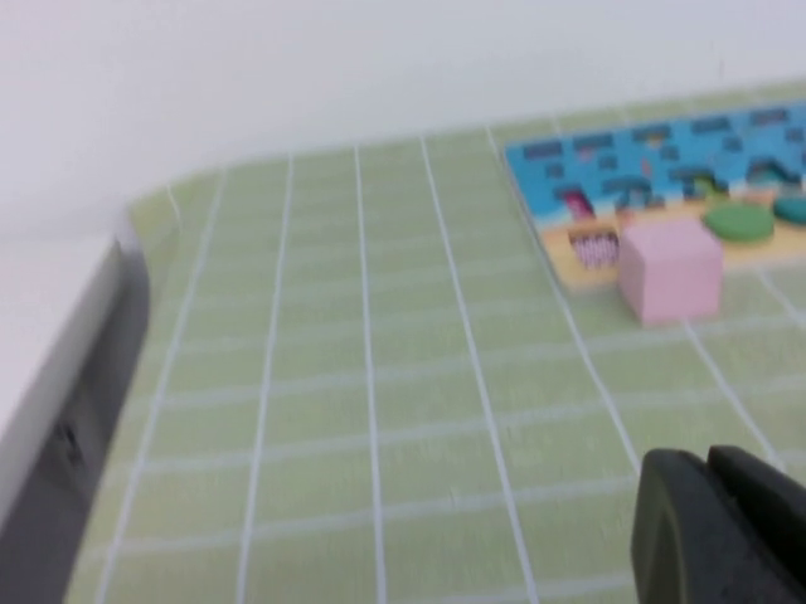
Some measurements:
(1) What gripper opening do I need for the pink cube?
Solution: Somewhere near 4.8 centimetres.
